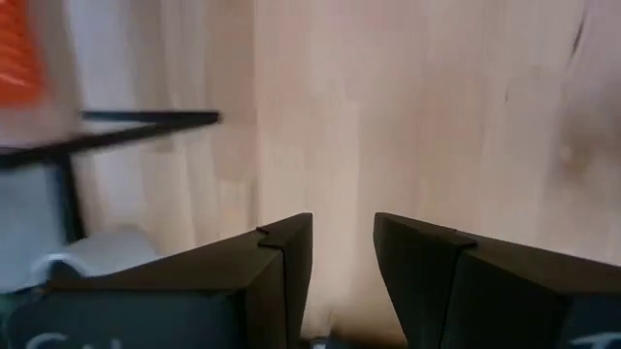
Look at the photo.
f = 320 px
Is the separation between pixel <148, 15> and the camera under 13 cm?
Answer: no
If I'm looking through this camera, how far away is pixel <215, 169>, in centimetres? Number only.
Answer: 33.0
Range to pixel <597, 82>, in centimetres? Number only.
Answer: 23.4
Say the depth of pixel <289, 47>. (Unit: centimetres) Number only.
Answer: 28.6
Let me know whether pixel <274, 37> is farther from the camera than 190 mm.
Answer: yes
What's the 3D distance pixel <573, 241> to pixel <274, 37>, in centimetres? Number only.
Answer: 31.4
